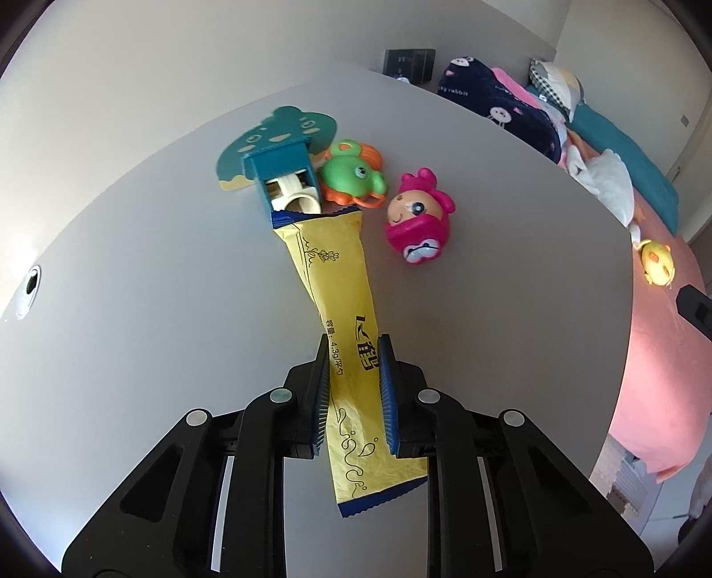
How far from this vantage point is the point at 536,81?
101.9 cm

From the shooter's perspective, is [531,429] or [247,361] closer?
[531,429]

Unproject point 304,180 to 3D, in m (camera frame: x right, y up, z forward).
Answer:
(-0.033, 0.064, 0.160)

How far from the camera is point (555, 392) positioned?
0.434ft

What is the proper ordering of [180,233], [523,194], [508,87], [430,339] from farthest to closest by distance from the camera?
[508,87]
[523,194]
[180,233]
[430,339]

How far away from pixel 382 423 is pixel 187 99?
1.133ft

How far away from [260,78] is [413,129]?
205 millimetres

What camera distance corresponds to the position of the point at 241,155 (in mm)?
133

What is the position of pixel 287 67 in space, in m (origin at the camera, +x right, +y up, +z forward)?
(-0.093, 0.288, 0.273)

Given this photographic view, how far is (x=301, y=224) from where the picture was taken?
12.3cm

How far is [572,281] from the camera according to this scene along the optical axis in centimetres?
17.7

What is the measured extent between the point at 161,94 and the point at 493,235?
1.152 ft

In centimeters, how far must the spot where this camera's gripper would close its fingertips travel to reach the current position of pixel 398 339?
2.7

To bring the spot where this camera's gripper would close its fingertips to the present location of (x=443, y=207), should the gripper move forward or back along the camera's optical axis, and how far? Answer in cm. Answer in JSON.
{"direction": "forward", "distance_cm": 2.2}

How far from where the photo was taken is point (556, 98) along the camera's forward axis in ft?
3.259

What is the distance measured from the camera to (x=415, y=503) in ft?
0.331

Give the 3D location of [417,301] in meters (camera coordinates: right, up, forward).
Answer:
(0.035, -0.011, 0.157)

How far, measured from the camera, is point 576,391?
132 mm

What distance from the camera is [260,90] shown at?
27.5cm

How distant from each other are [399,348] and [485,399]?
0.058 metres

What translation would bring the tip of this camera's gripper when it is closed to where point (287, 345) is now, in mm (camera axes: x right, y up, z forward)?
(-36, 2, 7)

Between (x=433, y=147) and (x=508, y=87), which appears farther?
(x=508, y=87)

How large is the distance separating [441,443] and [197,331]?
13.7 cm

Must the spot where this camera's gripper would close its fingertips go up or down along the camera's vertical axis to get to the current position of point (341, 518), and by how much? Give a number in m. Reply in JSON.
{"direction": "down", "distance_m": 0.078}

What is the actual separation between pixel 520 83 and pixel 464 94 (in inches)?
48.07

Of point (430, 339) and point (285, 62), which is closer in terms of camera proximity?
point (430, 339)

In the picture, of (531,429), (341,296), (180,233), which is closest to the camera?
(531,429)
